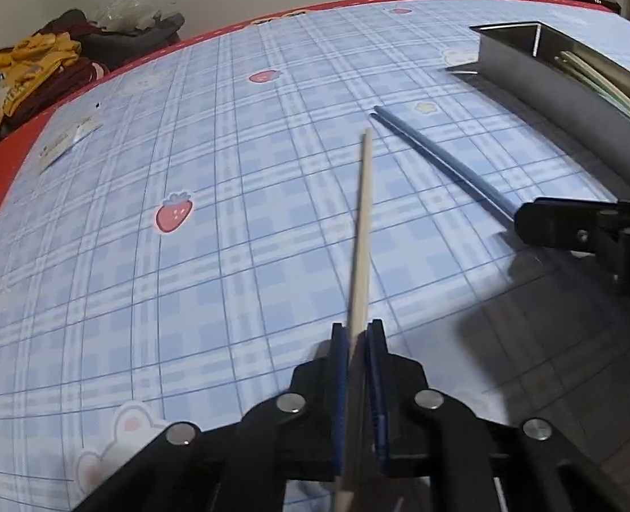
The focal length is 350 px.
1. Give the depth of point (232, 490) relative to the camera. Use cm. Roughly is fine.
5 centimeters
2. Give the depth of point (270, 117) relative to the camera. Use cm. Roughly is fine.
23 centimeters
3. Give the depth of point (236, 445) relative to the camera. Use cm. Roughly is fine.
7 centimeters
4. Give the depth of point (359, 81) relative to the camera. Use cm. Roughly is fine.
25 centimeters
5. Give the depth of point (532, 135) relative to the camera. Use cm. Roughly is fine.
18 centimeters
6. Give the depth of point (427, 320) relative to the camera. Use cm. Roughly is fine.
13 centimeters
